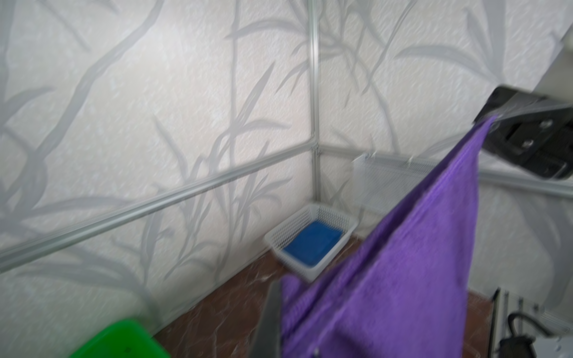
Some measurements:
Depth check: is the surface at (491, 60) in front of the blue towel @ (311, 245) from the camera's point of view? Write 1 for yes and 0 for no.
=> 1
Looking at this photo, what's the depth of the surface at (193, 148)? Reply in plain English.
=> Somewhere near 629mm.
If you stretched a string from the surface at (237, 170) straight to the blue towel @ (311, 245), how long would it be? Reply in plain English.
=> The distance is about 441mm.
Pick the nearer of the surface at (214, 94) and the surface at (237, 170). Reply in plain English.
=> It's the surface at (214, 94).
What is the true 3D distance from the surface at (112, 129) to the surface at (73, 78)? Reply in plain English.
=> Looks like 110mm.
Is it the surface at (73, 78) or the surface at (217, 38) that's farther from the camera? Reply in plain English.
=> I think the surface at (217, 38).
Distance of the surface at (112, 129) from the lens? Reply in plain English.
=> I'd say 487mm.
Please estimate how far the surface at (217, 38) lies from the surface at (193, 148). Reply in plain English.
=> Close to 318mm.
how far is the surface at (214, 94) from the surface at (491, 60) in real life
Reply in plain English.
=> Around 776mm.
